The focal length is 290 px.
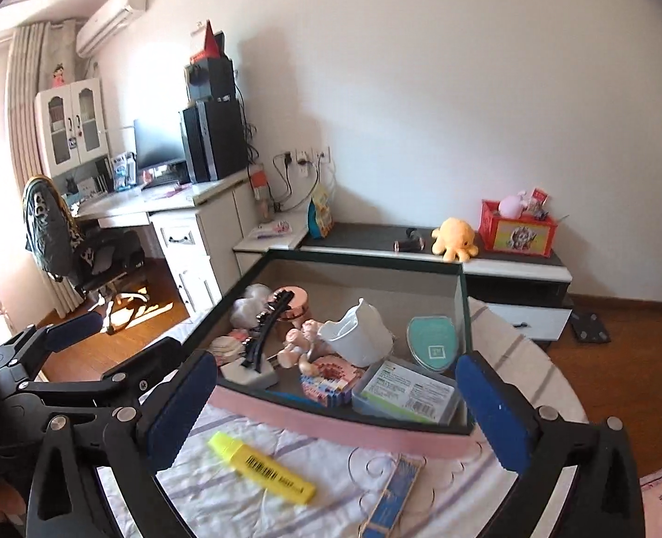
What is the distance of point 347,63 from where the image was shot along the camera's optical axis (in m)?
1.053

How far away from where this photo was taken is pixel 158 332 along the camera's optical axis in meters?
1.429

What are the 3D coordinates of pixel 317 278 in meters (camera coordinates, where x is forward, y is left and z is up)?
(0.427, 0.020, -0.015)

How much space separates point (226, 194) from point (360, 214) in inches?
25.86

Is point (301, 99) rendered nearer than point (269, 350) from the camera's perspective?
No

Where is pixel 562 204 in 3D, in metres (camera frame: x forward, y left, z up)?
(1.057, -1.149, 0.324)

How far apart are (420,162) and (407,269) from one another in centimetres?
100.4

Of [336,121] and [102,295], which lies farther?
[102,295]

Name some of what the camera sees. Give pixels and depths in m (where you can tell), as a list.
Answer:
- clear case (410, 393)
- pink-fronted box (340, 427): 0.200 m
- yellow highlighter (261, 468): 0.191 m
- black tower model (260, 334): 0.283 m
- white cup (363, 330): 0.240 m

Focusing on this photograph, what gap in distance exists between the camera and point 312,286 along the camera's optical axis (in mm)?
426

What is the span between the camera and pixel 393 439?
7.45 inches

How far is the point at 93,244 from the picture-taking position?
1302 millimetres

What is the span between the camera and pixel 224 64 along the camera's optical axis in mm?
1024

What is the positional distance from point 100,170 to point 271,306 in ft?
8.198

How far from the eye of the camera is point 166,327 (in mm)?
1467

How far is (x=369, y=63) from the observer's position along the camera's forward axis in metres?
1.027

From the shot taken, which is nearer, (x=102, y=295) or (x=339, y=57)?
(x=339, y=57)

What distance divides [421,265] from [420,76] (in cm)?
108.1
